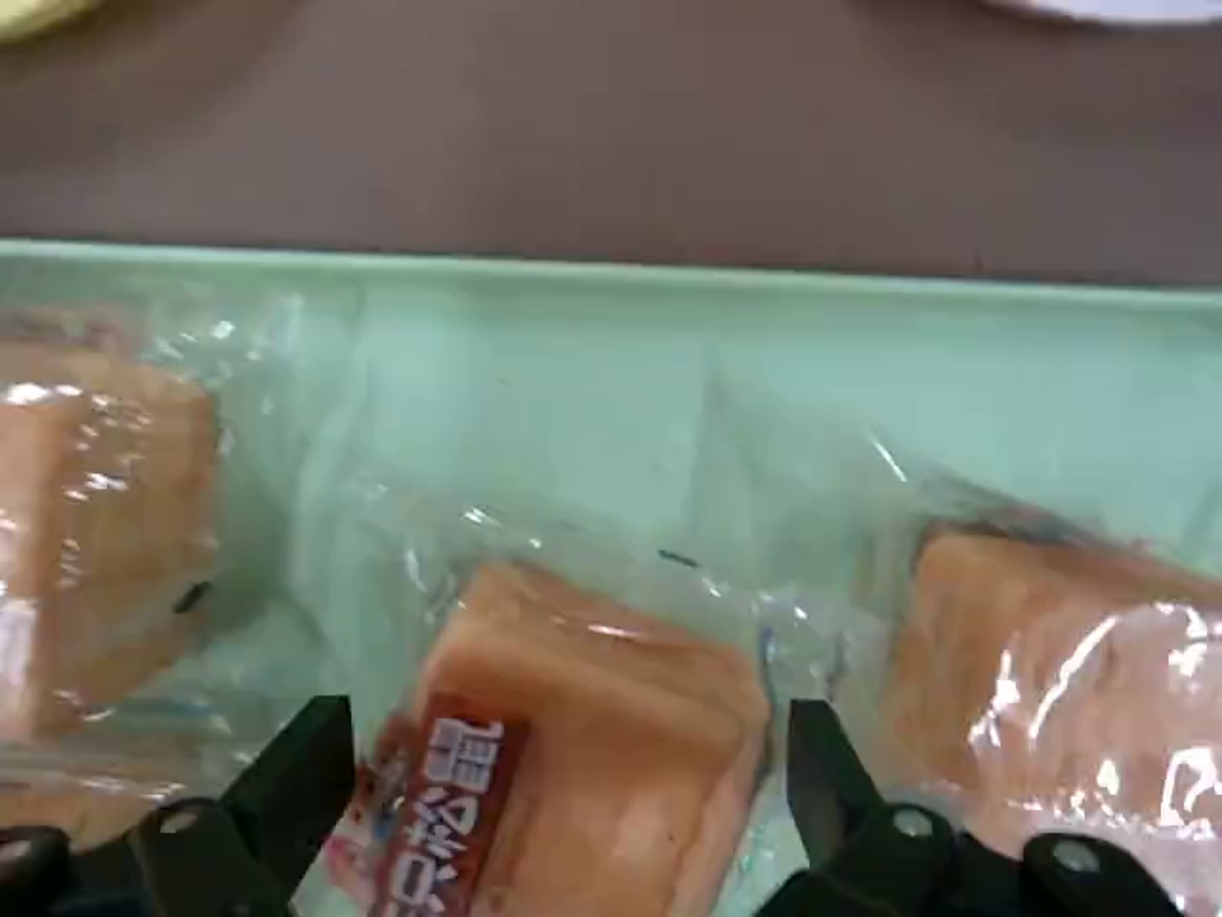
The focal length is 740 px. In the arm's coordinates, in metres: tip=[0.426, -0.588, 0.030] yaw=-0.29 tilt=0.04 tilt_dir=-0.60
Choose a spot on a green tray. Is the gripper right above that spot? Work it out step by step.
Green tray: at (510, 381)
Where the gripper would land: (575, 709)
Gap right in the picture ~ -0.015 m
Gap up in the picture ~ 0.069 m
Picture right, in the arm's axes = (cos(yaw), sin(yaw)) = (cos(-0.29), sin(-0.29)) = (0.958, -0.286)
Picture up, in the arm's axes = (-sin(yaw), cos(yaw)) = (0.286, 0.958)
Move = gap right * picture right + gap up * picture up = -0.015 * (0.958, -0.286) + 0.069 * (0.286, 0.958) = (0.005, 0.070) m
New position = tip + move = (0.426, -0.588) + (0.005, 0.070) = (0.431, -0.518) m
Distance to move = sqrt(0.005**2 + 0.070**2) = 0.070 m
Lined up (within 0.02 m)? 0.070 >= 0.02, so no
